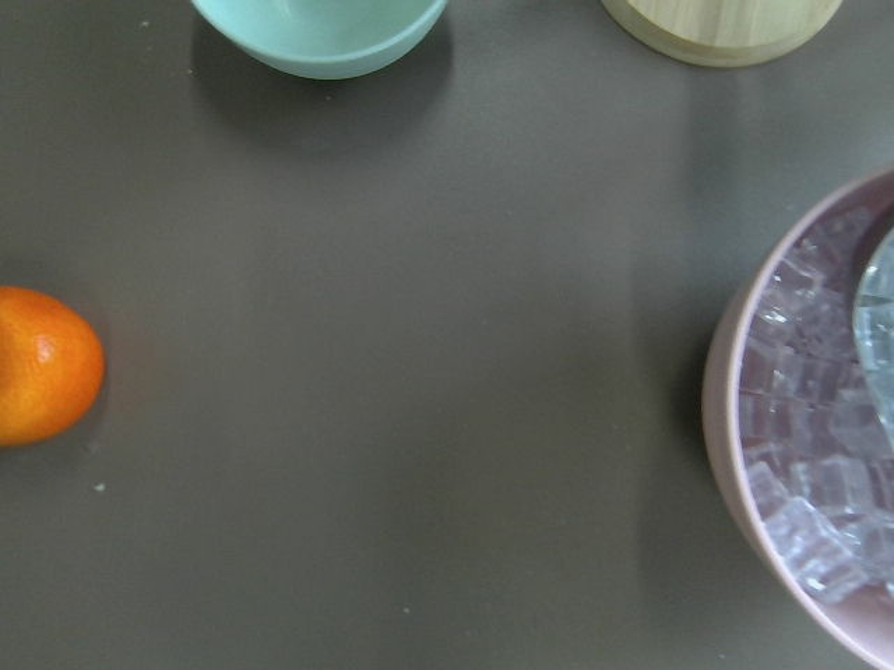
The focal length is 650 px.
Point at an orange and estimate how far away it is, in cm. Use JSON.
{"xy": [50, 349], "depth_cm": 28.4}
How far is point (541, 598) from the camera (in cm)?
31.8
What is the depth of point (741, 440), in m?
0.309
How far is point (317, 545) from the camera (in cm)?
31.9
